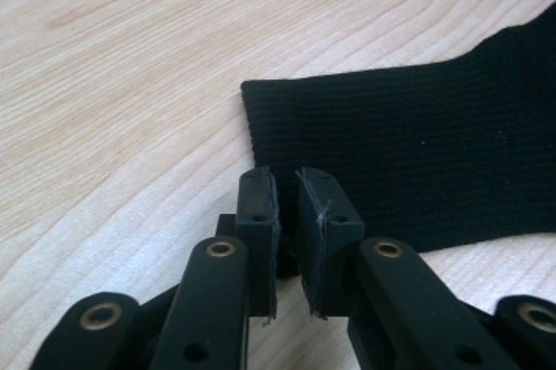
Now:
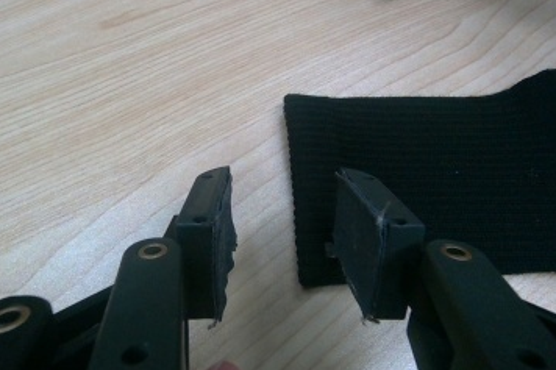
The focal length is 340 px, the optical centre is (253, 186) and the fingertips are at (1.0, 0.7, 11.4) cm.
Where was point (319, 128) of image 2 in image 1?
[279, 114]
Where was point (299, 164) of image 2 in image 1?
[261, 153]
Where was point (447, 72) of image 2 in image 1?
[405, 39]
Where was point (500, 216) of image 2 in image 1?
[468, 183]
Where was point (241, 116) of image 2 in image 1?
[196, 105]
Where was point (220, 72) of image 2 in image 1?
[173, 62]
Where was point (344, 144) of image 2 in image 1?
[305, 127]
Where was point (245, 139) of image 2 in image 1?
[201, 128]
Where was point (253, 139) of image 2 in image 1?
[209, 128]
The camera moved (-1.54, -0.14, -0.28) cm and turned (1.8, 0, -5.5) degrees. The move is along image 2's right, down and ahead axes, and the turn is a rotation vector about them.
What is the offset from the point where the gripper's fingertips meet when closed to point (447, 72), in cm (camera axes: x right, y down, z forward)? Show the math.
Match in image 1: (405, 39)
Lens distortion: small
Without the rotation = (405, 39) rotated by (-1.8, 0, 5.5) degrees = (416, 66)
Parallax in x = 416 - 447 = -31 px
Pixels from centre = 416 - 253 = 163 px
Depth = (focal length * move right - pixels from centre * move ahead) / parallax = (340 * (-1.54) - 163 * (-0.28)) / (-31) = (-523.6 - (-45.64)) / (-31) = -477.96 / (-31) = 15.4 cm
Right of the camera = (x - centre x) * depth / focal length = (447 - 253) * 15.4 / 340 = 8.8 cm
Down from the camera = (y - centre y) * depth / focal length = (72 - 186) * 15.4 / 340 = -5.2 cm
Offset = (right, down, depth) - fingertips = (8.8, -5.2, 15.4) - (1.0, 0.7, 11.4) = (7.8, -5.9, 4.0) cm
Between the fingers? no
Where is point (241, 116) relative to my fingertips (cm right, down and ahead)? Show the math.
Match in image 1: (196, 105)
Lens distortion: small
Without the rotation = (196, 105) rotated by (-1.8, 0, 5.5) degrees = (204, 111)
Parallax in x = 204 - 241 = -37 px
Pixels from centre = 204 - 253 = -49 px
Depth = (focal length * move right - pixels from centre * move ahead) / parallax = (340 * (-1.54) - (-49) * (-0.28)) / (-37) = (-523.6 - 13.72) / (-37) = -537.32 / (-37) = 14.5 cm
Right of the camera = (x - centre x) * depth / focal length = (241 - 253) * 14.5 / 340 = -0.5 cm
Down from the camera = (y - centre y) * depth / focal length = (116 - 186) * 14.5 / 340 = -3.0 cm
Offset = (right, down, depth) - fingertips = (-0.5, -3.0, 14.5) - (1.0, 0.7, 11.4) = (-1.5, -3.7, 3.1) cm
Between the fingers? no
